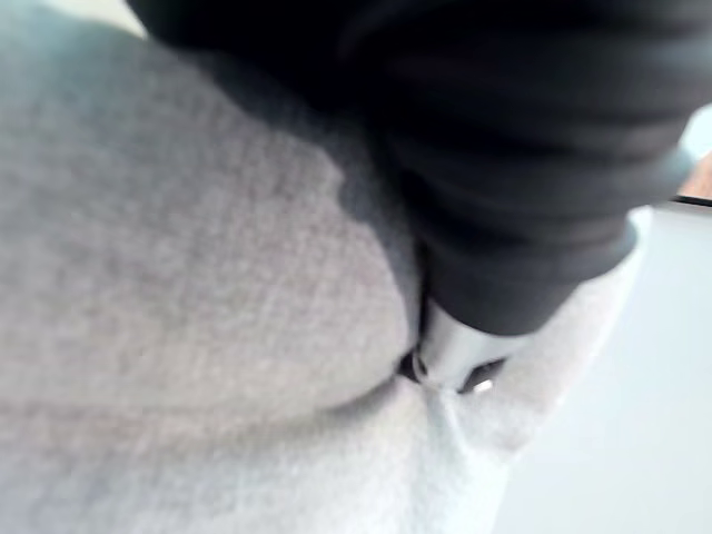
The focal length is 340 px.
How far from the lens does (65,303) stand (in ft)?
0.185

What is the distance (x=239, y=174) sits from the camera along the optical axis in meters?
0.063

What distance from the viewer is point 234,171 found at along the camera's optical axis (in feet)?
0.205

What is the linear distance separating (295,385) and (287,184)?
0.147 ft

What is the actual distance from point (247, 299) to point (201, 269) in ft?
0.033

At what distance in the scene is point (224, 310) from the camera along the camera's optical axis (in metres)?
0.066

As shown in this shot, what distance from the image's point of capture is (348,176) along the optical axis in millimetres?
69

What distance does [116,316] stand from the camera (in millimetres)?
60

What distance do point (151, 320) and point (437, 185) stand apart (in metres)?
0.058

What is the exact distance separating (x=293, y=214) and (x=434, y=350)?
1.95 inches

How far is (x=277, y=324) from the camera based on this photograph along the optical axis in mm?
70

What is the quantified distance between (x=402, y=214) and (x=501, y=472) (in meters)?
0.098

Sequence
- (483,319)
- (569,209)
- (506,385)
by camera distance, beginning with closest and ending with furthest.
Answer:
1. (569,209)
2. (483,319)
3. (506,385)

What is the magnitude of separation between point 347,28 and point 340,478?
95mm

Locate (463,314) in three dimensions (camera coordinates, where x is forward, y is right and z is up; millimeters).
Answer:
(76, 22, -8)

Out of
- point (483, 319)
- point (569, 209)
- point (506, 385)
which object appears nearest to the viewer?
point (569, 209)

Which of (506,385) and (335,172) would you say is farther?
(506,385)

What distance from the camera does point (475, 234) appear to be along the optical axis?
0.204 feet

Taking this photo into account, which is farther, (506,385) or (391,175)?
(506,385)

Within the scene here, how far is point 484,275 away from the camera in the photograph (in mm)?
66

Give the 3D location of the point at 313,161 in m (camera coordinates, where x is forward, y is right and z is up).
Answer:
(0.066, -0.010, 0.023)

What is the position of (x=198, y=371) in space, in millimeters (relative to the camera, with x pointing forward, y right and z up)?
(67, -33, -19)

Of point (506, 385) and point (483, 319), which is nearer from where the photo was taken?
point (483, 319)
